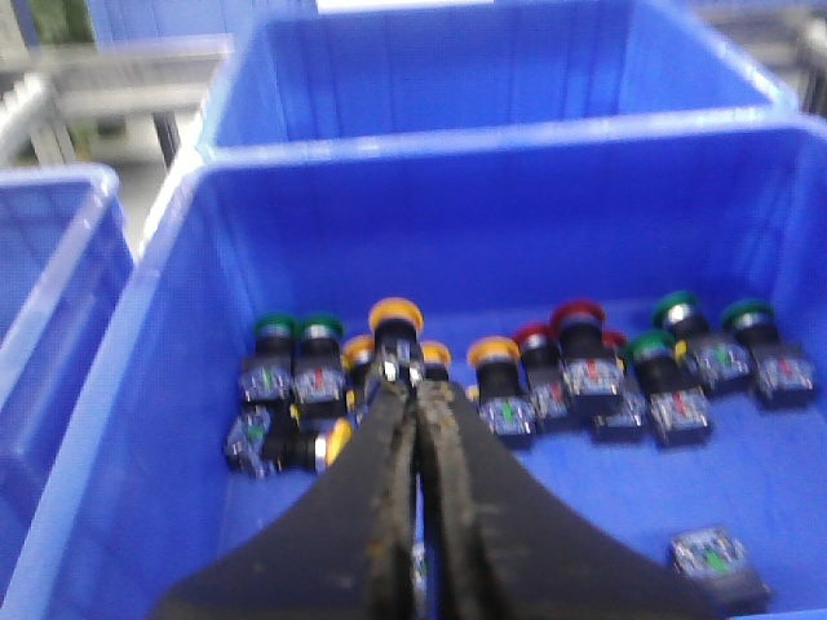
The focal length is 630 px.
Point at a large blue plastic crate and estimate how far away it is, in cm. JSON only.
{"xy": [486, 67], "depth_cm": 72.4}
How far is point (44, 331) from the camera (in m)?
0.32
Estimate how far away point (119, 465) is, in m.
0.27
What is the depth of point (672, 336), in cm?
46.9
